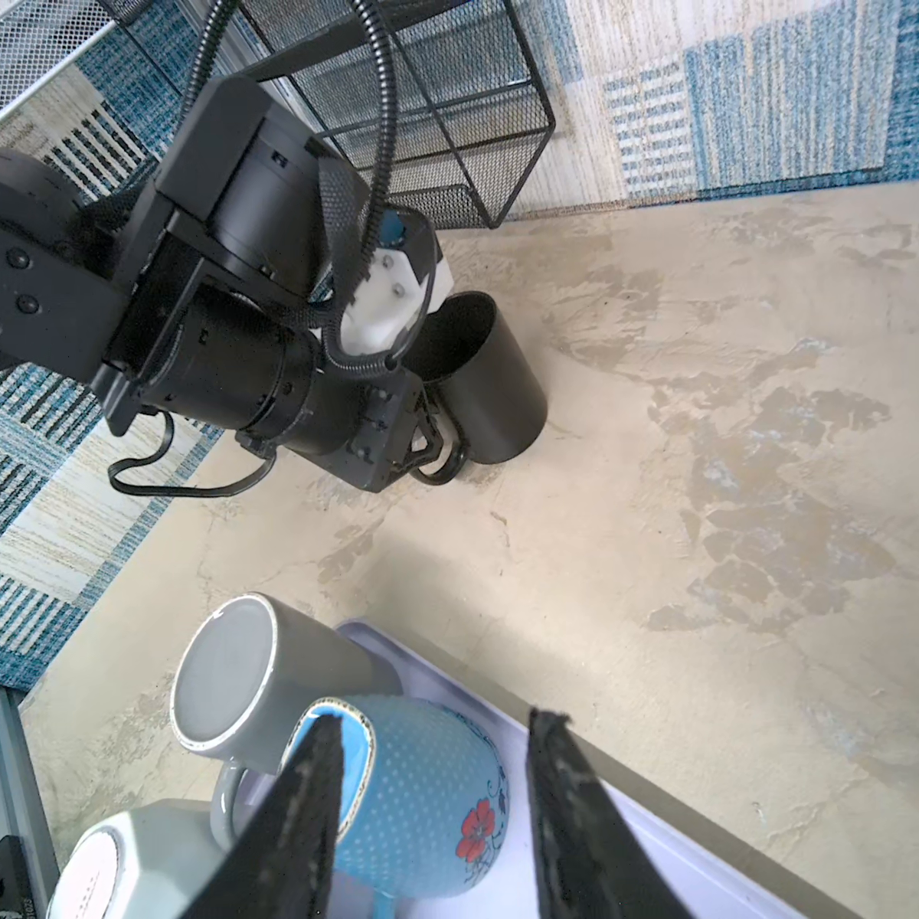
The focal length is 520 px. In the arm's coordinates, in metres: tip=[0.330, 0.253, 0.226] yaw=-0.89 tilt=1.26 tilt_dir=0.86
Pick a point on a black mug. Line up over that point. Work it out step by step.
Black mug: pixel (495, 389)
Going straight down, the gripper lands at: (659, 870)
Offset right in the picture ≈ -0.023 m
Offset up in the picture ≈ 0.243 m
Picture right, in the arm's axes = (cos(yaw), sin(yaw)) = (cos(-0.89), sin(-0.89)) = (0.629, -0.777)
Picture up, in the arm's axes = (-sin(yaw), cos(yaw)) = (0.777, 0.629)
Move = offset right × picture right + offset up × picture up = -0.023 × (0.629, -0.777) + 0.243 × (0.777, 0.629) = (0.174, 0.171) m
Goal = tip + move = (0.330, 0.253) + (0.174, 0.171) = (0.504, 0.424) m
Length of the move = √(0.174² + 0.171²) = 0.244 m
Lined up already (within 0.02 m)? 0.244 ≥ 0.02, so no
